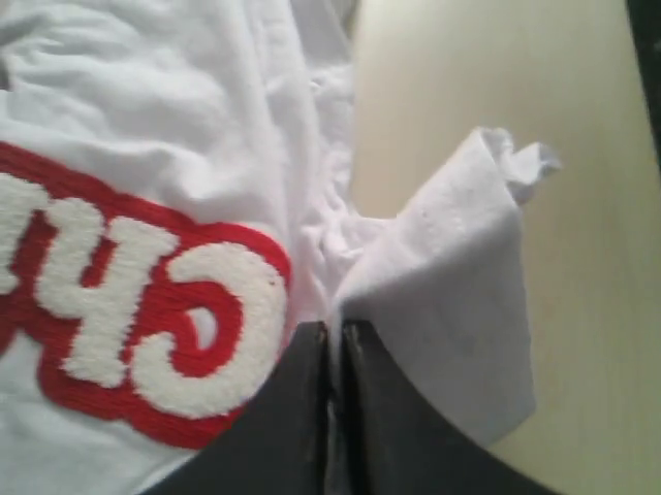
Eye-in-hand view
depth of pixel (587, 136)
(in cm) 29.5 cm
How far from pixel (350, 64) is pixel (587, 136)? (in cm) 14.2 cm
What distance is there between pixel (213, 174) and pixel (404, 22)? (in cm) 16.6 cm
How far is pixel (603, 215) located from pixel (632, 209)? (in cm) 1.8 cm
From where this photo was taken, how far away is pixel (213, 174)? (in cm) 23.2 cm
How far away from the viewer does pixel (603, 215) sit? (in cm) 27.5 cm
